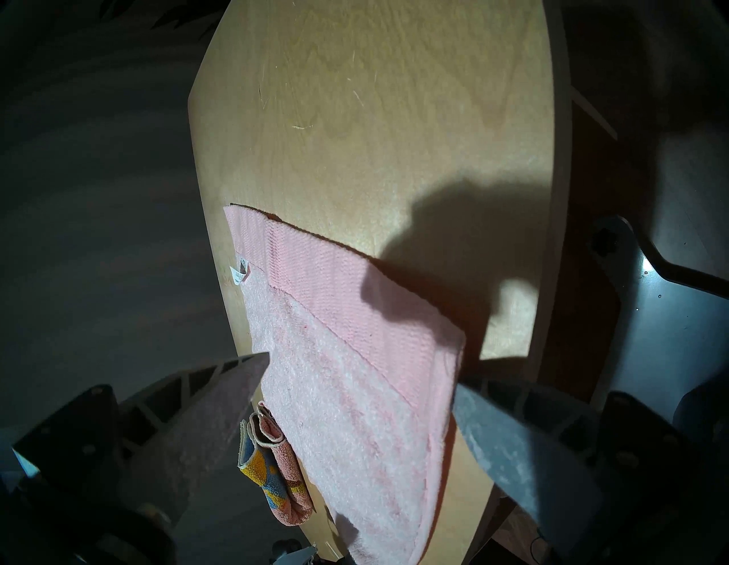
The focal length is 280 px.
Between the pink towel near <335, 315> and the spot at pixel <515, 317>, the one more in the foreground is the spot at pixel <515, 317>.
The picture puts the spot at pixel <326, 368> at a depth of 19.4 cm.
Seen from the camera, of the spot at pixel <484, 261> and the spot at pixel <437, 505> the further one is the spot at pixel <437, 505>.
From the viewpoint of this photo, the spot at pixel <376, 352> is 14.6 cm away.
